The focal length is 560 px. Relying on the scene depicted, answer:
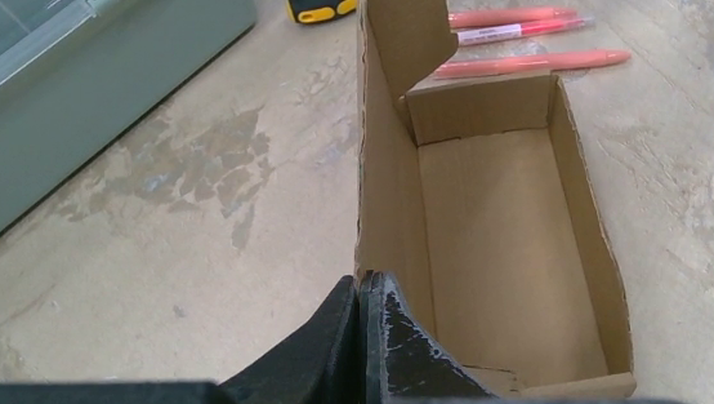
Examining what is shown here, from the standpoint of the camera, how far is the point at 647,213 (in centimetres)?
31.2

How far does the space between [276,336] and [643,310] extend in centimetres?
20.8

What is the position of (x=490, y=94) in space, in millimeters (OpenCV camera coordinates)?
(82, -65, 331)

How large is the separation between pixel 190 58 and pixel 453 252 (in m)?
0.263

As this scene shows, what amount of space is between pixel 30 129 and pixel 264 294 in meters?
0.195

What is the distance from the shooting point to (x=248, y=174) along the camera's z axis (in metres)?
0.399

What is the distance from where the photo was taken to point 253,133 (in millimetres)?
417

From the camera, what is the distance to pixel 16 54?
34.3 centimetres

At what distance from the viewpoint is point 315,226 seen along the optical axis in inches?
14.35

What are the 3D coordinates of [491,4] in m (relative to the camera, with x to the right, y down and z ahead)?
(0.105, -0.154, 0.421)

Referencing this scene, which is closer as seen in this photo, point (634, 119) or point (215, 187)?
point (634, 119)

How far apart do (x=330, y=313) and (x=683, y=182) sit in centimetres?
28.4

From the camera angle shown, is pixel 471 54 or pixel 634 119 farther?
pixel 471 54

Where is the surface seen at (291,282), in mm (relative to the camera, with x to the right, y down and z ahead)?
(-40, 49, 349)

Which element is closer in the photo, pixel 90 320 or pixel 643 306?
pixel 643 306

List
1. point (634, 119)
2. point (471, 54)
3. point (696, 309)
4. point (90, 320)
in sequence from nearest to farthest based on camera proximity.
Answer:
point (696, 309) < point (634, 119) < point (90, 320) < point (471, 54)

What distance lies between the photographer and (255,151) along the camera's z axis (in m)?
0.408

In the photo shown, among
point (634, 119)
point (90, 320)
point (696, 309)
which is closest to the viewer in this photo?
point (696, 309)

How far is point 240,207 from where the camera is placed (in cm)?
38.7

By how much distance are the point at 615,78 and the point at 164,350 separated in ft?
1.119

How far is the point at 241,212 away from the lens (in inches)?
15.14

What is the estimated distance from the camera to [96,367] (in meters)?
0.355

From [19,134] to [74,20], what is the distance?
0.088m
